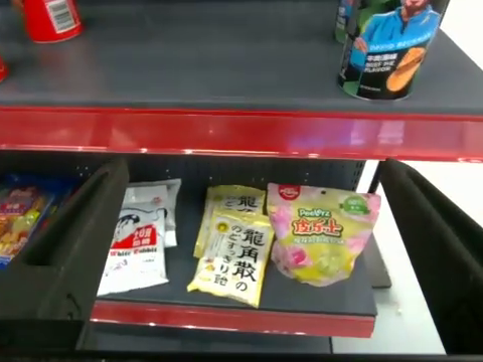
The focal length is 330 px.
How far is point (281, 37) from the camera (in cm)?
39.5
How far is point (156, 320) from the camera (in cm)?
62.4
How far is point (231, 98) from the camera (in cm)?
29.0
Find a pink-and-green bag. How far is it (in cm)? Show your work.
Pixel: (321, 236)
Opposite edges: (275, 233), (368, 241)
Apparent span = √((368 − 275)² + (241 − 233)²) = 93 px
Physical span ≈ 15.3 cm
Depth = focal length × physical span ÷ apparent span = 330 × 15.3 ÷ 93 = 54.3 cm
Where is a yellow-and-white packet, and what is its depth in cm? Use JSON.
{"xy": [236, 255], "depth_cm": 64.5}
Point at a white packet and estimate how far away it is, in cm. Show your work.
Pixel: (137, 246)
Opposite edges: (131, 188), (132, 289)
Apparent span = √((132 − 131)² + (289 − 188)²) = 101 px
Physical span ≈ 21.1 cm
Depth = focal length × physical span ÷ apparent span = 330 × 21.1 ÷ 101 = 68.9 cm
